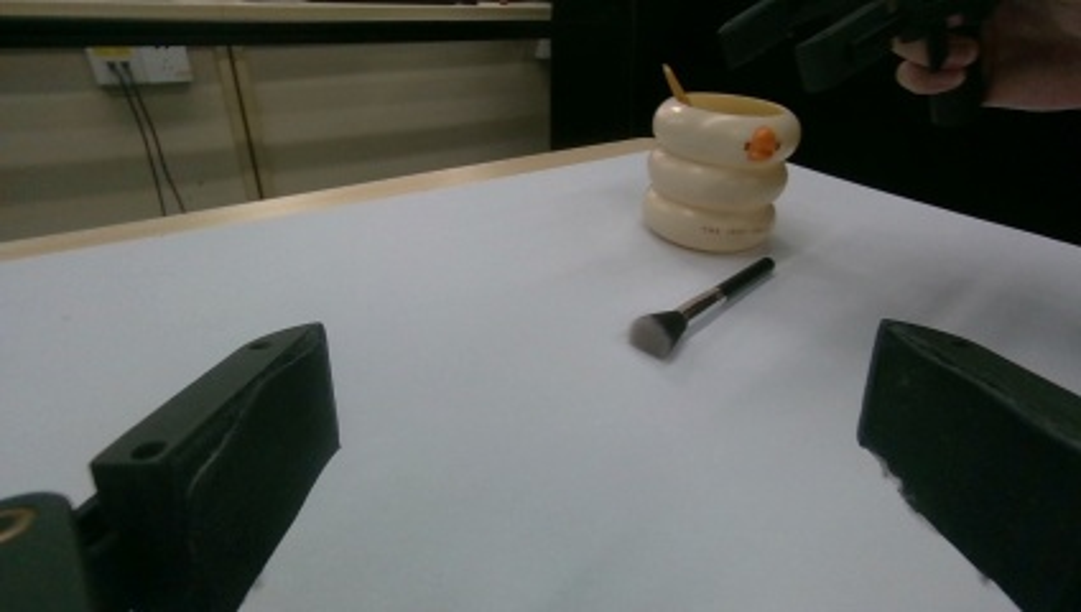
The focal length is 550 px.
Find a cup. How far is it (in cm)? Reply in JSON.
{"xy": [725, 133], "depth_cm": 36.1}
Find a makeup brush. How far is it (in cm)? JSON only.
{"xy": [659, 327], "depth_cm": 28.8}
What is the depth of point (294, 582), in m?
0.18
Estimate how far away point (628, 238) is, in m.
0.42
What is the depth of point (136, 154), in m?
1.22
